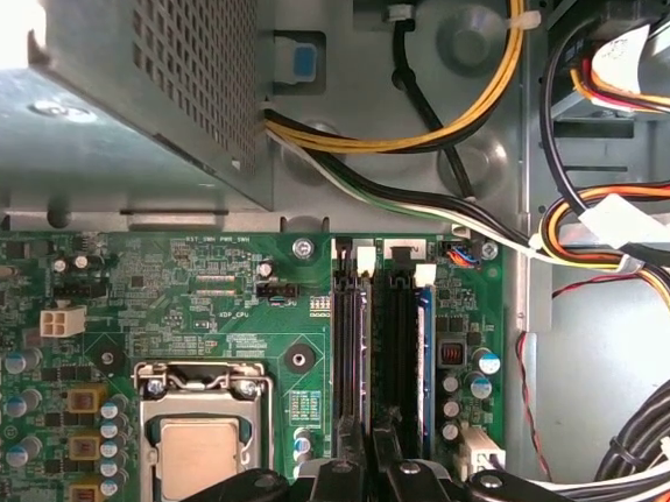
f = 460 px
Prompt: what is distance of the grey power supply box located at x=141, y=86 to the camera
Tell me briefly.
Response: Maybe 6.1 cm.

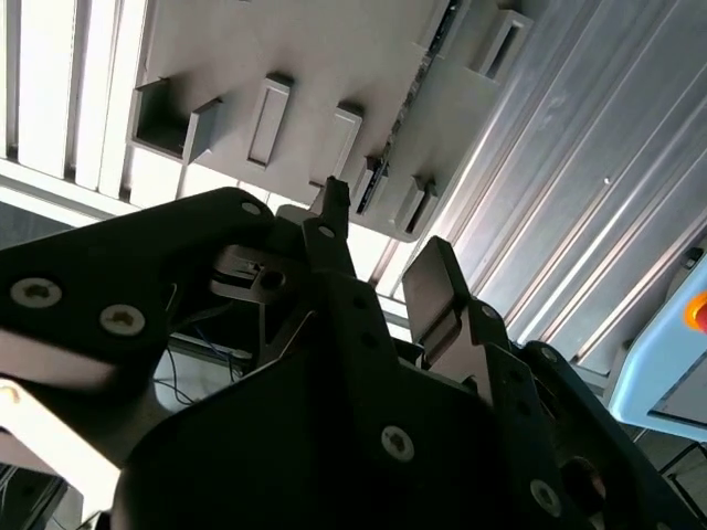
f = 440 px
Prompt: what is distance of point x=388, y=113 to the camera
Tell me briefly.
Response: Maybe 27.8 cm.

